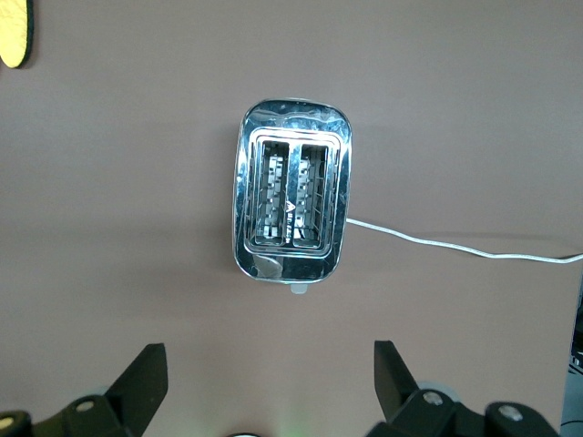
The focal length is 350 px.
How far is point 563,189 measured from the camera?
26.65 inches

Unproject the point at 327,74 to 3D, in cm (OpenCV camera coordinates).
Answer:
(6.0, -26.0, 62.5)

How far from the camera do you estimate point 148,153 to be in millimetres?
628

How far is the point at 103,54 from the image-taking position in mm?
602

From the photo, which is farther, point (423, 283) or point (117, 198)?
point (423, 283)

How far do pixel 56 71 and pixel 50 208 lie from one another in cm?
23.8

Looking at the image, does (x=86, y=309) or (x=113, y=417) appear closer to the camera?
(x=113, y=417)

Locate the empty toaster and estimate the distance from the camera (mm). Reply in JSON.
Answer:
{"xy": [291, 203], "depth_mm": 474}

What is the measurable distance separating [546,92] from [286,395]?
0.767 metres

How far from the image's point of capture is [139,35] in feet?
1.971

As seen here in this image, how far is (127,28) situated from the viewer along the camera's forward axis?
599 millimetres

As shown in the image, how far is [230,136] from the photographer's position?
0.631 meters

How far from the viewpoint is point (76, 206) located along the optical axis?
63.2 cm

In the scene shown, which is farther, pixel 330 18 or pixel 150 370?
pixel 330 18

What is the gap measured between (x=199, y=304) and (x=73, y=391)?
0.999 feet

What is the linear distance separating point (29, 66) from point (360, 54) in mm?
572

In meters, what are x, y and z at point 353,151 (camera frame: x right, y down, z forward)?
(0.111, -0.125, 0.646)

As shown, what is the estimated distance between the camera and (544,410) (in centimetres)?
74.2
